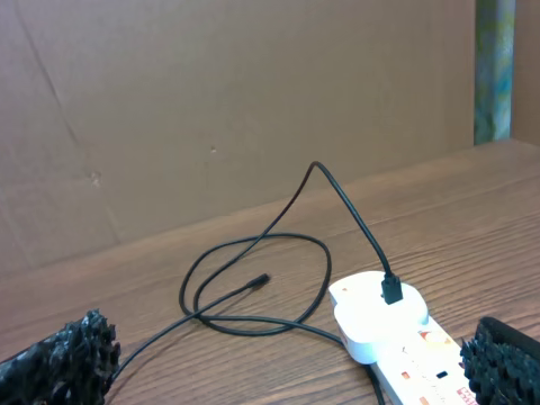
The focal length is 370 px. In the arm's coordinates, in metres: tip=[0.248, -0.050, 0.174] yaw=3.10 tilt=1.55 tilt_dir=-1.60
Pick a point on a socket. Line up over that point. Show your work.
Socket: at (419, 354)
Where the gripper would land: below the image
Gap right in the image ≈ 0.058 m
Gap up in the image ≈ 0.122 m
Image right, in the arm's axes = (cos(yaw), sin(yaw)) = (cos(3.10), sin(3.10)) = (-0.999, 0.042)
Image up, in the arm's axes = (-sin(yaw), cos(yaw)) = (-0.042, -0.999)
Move = gap right × image right + gap up × image up = 0.058 × (-0.999, 0.042) + 0.122 × (-0.042, -0.999) = (-0.063, -0.119) m
Target = tip + move = (0.248, -0.050) + (-0.063, -0.119) = (0.185, -0.169) m
Distance to move = √((-0.063)² + (-0.119)²) = 0.135 m
Lined up before the move (within 0.02 m)? 0.135 ≥ 0.02, so no
